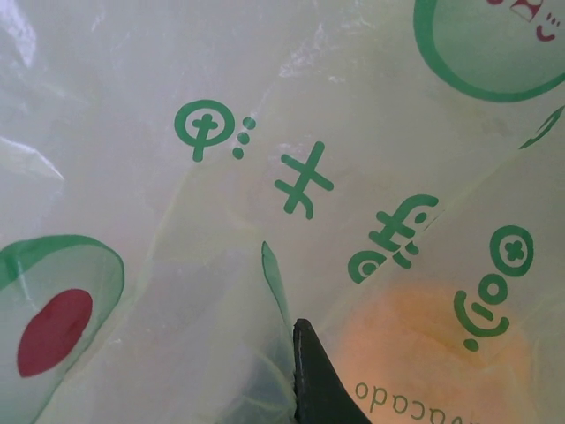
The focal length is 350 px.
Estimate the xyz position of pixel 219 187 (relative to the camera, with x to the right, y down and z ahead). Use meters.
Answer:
(-0.037, -0.014, 0.195)

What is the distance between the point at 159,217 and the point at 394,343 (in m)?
0.141

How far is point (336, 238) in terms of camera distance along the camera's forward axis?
17.8 centimetres

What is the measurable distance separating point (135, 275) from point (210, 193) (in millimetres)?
59

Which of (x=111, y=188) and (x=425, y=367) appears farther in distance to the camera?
(x=111, y=188)

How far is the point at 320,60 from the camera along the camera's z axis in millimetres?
198

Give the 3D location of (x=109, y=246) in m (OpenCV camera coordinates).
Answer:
(-0.098, 0.019, 0.189)

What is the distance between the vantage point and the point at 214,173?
197mm

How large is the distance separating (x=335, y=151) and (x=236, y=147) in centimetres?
5.6

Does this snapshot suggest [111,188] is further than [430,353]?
Yes

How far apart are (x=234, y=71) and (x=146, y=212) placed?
99 mm

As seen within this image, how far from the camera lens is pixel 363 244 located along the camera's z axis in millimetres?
175

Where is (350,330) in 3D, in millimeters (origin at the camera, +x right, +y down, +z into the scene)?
(32, 59, 172)

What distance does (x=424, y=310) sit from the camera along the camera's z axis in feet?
0.542

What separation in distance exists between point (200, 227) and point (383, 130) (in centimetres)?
11.2

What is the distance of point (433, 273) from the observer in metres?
0.166

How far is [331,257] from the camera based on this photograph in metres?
0.177

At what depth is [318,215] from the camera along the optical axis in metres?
0.180

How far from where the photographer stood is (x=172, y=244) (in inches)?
7.40

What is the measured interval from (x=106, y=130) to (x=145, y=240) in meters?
0.078
